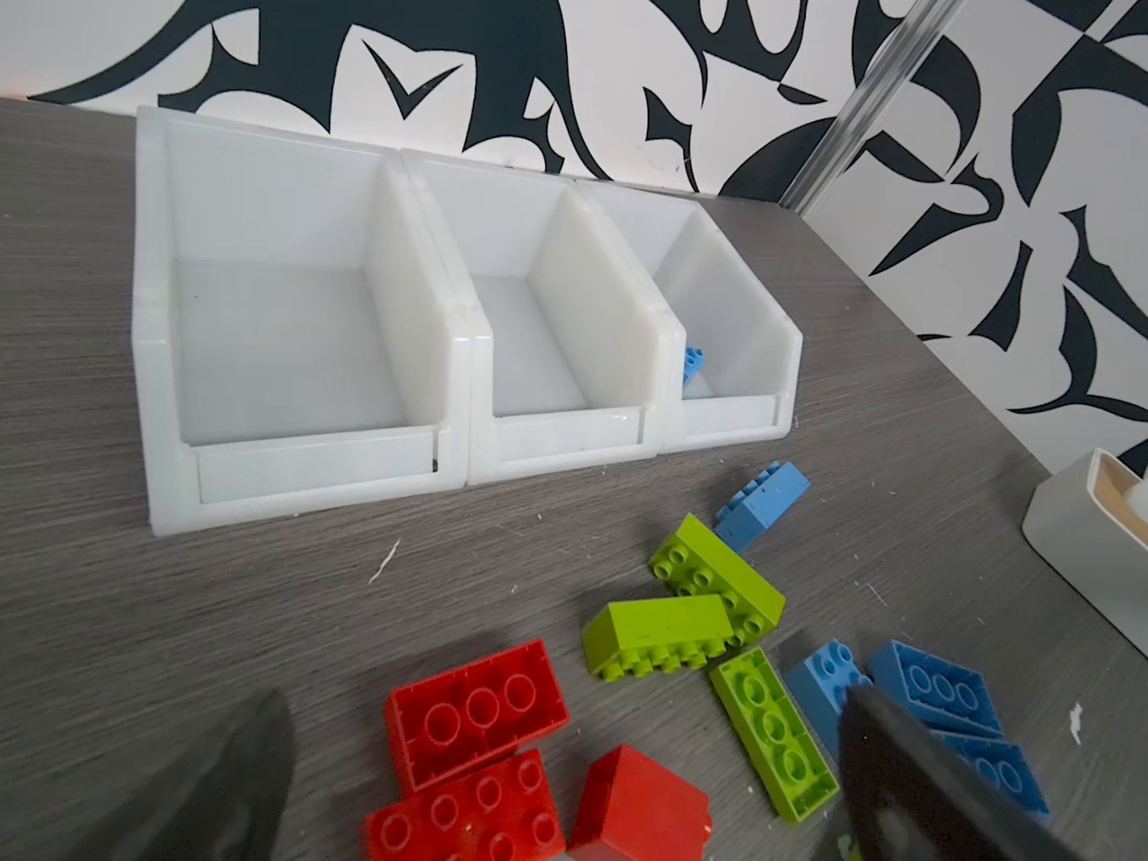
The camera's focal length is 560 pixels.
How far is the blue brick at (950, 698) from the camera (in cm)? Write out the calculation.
Actual span ≈ 7.3 cm
Edges: (870, 667), (997, 717)
Span in pixels = √((997 − 870)² + (717 − 667)²) = 136 px
Depth = focal length × actual span ÷ span in pixels = 560 × 7.3 ÷ 136 = 30.1 cm
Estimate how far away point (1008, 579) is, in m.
0.438
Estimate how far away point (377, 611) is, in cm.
24.1
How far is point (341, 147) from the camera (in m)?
0.303
